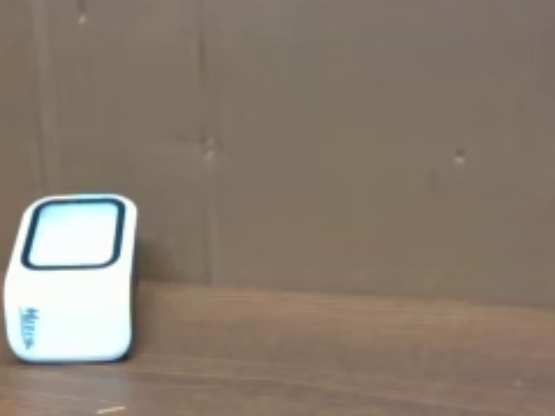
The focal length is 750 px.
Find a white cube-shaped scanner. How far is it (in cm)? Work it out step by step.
Location: (70, 296)
Opposite edges: (5, 278), (135, 278)
Span in pixels = 135 - 5 = 130 px
True span ≈ 9.2 cm
Depth = focal length * true span / span in pixels = 750 * 9.2 / 130 = 53.1 cm
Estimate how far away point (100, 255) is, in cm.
54.1
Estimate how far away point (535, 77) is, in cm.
52.4
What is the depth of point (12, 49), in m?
0.632
